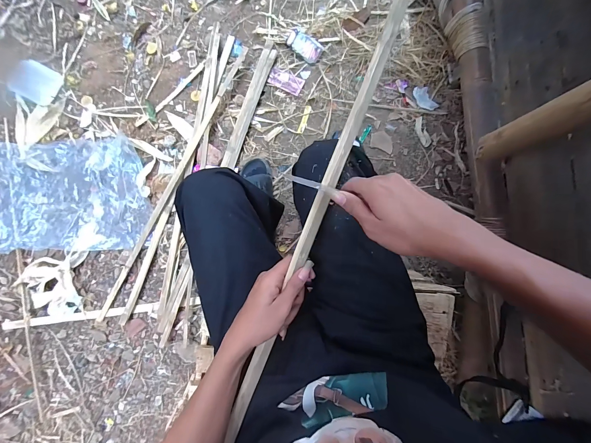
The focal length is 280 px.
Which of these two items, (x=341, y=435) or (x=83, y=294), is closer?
(x=341, y=435)

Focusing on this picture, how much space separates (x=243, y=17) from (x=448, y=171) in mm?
833

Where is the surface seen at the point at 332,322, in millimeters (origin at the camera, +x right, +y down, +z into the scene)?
(55, 149, 407)

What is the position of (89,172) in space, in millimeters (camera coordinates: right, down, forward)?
(-661, -158, 884)

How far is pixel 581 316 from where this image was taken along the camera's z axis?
225 millimetres

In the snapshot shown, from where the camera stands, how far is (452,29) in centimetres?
65.2

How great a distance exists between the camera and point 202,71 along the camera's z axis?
35.78 inches

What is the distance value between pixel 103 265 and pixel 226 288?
0.755 metres

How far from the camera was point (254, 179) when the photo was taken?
0.836 metres

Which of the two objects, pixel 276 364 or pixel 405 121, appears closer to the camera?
pixel 276 364

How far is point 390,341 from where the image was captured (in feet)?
1.177

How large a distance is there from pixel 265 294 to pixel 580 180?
2.287 feet

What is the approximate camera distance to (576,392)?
0.526m

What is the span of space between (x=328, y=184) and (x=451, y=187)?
0.643m

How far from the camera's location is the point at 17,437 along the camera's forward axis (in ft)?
2.908

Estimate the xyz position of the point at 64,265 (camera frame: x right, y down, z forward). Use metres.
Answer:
(-0.736, 0.140, 0.877)

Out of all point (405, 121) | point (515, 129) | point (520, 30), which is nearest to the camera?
point (515, 129)

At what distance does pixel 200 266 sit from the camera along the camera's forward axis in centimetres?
41.2

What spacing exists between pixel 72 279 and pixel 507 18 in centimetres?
136.6

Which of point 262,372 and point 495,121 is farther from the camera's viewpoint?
point 495,121

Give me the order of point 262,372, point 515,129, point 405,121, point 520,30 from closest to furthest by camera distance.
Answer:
1. point 262,372
2. point 515,129
3. point 520,30
4. point 405,121

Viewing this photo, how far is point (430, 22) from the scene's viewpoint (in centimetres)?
86.5

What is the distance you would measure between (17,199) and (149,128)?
1.605ft
